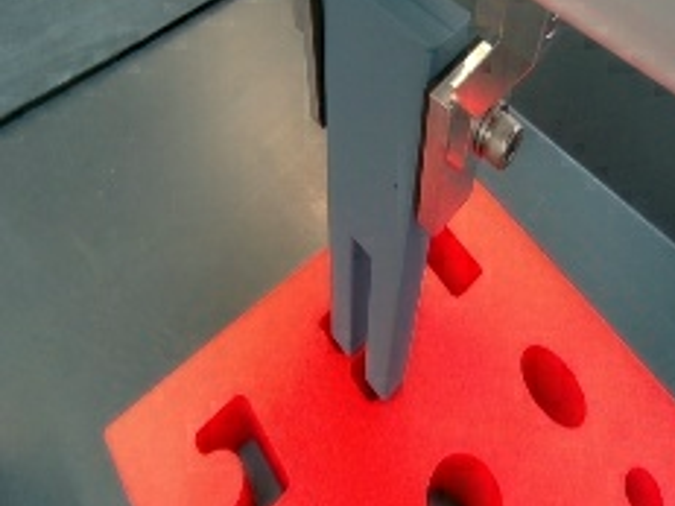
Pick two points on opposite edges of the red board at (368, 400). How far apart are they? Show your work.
Real span ≈ 26.9 cm
Edges: (138, 400), (673, 400)
Apparent span = 673 − 138 = 535 px
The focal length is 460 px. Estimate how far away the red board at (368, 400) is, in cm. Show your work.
Depth = focal length × real span / apparent span = 460 × 26.9 / 535 = 23.1 cm
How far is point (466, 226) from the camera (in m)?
0.277
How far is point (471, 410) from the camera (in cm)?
22.5
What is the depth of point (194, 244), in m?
0.311
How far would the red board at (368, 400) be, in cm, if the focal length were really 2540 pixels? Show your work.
Depth = focal length × real span / apparent span = 2540 × 26.9 / 535 = 127.7 cm
